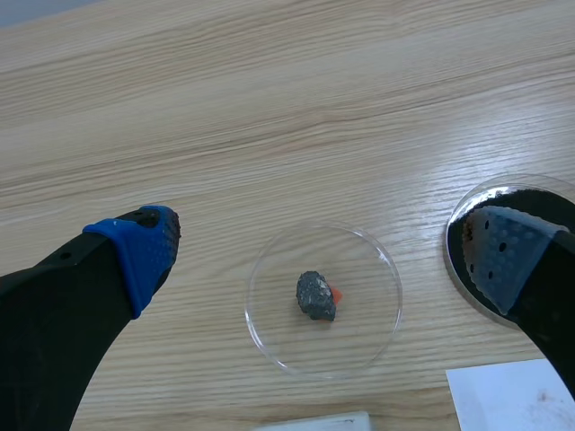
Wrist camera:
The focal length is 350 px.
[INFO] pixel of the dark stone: (314, 294)
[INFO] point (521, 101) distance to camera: 23.3 centimeters
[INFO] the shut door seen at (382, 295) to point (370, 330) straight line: No shut door visible
